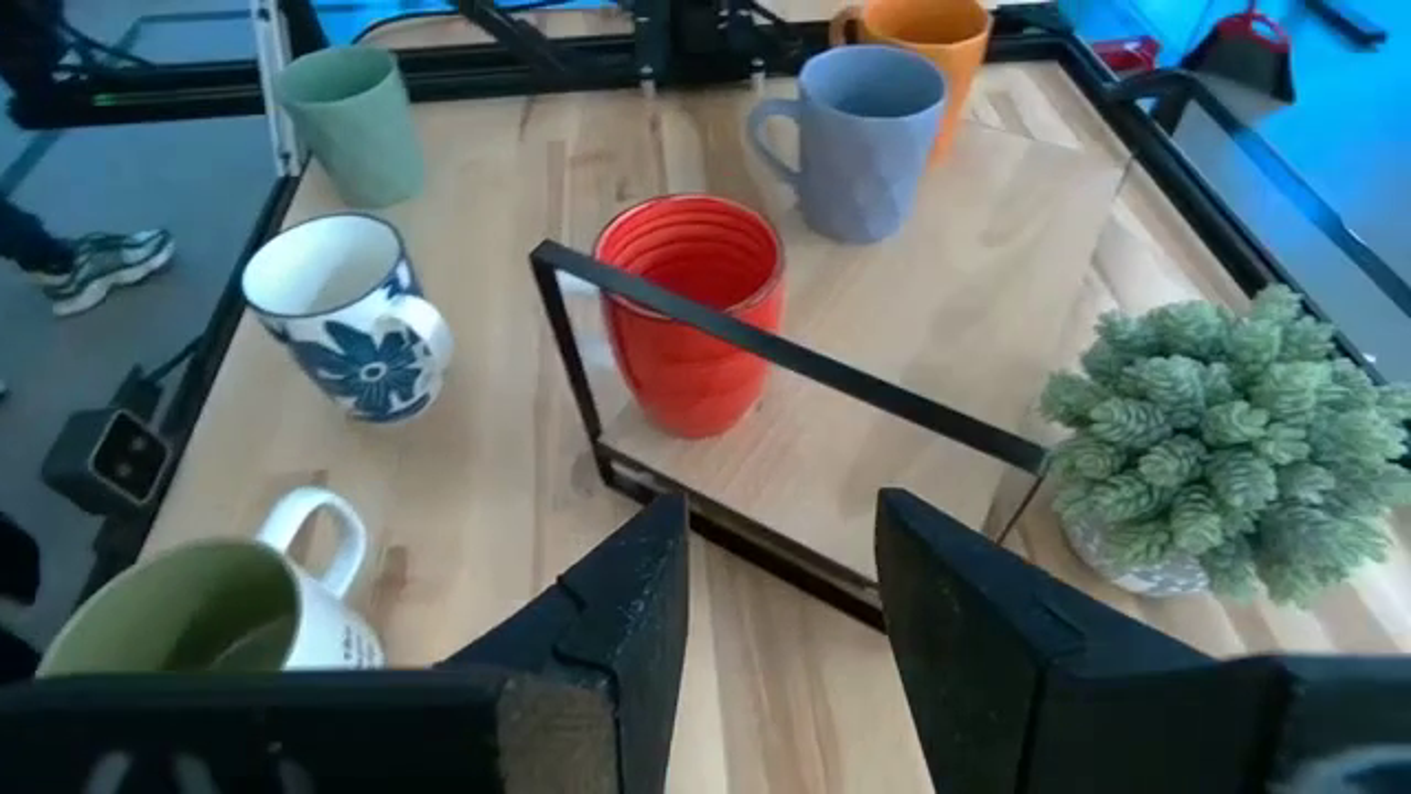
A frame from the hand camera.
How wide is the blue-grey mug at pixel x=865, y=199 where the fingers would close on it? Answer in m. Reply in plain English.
0.110 m wide.
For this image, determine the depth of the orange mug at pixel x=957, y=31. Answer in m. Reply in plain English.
That's 0.498 m.
